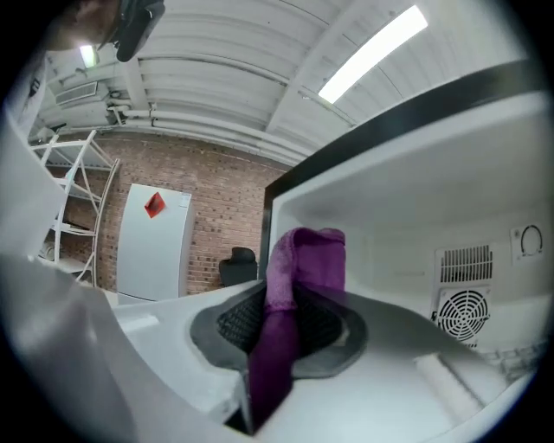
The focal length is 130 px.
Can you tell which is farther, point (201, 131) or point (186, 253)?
point (201, 131)

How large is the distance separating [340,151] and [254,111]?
1989 millimetres

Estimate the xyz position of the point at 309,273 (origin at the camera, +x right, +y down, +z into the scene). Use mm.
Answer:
(24, 43, 97)

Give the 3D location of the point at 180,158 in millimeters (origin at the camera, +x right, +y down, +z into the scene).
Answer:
(-1261, -776, 1367)

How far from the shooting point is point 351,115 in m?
1.332

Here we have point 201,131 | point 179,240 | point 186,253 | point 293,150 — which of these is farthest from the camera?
point 293,150

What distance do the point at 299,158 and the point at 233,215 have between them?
4.072ft

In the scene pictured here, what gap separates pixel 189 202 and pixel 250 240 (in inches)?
35.09

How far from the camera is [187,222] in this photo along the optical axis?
923mm

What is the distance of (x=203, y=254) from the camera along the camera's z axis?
1343 mm

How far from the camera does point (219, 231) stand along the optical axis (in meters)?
1.463

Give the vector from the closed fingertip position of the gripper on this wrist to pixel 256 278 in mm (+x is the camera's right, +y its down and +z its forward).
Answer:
(-239, 599, 1264)

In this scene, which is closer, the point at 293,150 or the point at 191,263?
the point at 191,263

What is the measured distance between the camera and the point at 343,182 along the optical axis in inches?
2.82

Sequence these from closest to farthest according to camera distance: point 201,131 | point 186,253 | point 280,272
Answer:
point 280,272 → point 186,253 → point 201,131

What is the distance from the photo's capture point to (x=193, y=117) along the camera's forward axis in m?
1.111

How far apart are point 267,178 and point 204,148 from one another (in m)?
0.985

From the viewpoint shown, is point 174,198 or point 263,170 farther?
point 263,170

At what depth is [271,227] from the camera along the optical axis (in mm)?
125

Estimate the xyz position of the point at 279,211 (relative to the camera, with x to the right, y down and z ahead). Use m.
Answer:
(0.000, -0.007, 0.119)

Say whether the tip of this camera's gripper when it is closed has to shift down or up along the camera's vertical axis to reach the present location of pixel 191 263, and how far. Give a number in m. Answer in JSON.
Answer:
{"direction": "down", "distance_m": 0.439}

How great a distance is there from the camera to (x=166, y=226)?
0.770 m

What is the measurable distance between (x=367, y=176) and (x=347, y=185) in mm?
14

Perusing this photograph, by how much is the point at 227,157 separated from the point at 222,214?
809mm

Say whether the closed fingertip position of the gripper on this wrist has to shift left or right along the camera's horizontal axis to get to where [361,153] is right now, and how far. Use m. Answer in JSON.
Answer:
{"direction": "right", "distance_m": 0.050}

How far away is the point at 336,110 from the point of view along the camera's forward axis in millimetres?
1314

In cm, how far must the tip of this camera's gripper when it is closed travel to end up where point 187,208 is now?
101.4
